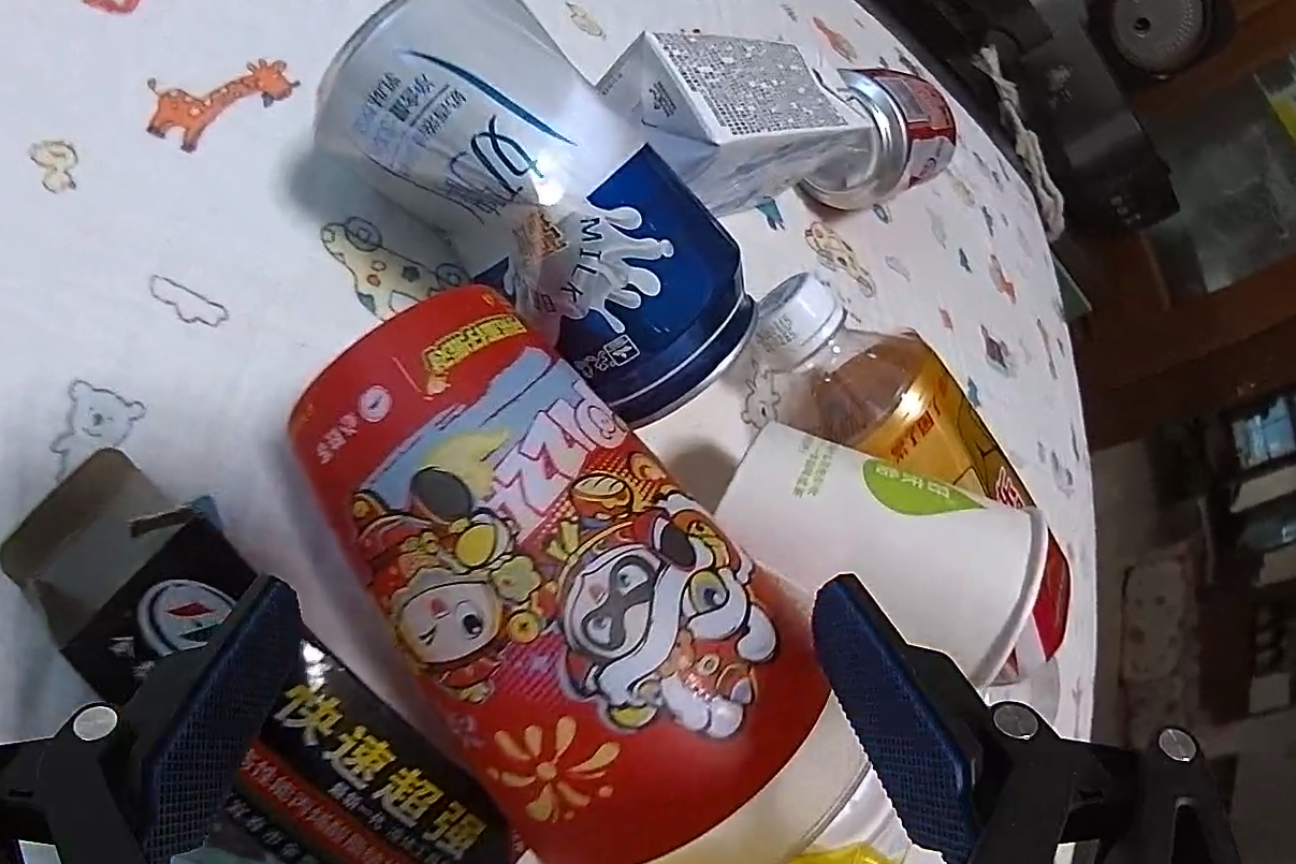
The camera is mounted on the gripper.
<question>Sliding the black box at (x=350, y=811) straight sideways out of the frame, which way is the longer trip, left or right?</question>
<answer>right</answer>
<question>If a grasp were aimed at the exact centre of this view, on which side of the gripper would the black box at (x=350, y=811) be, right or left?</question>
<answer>left</answer>
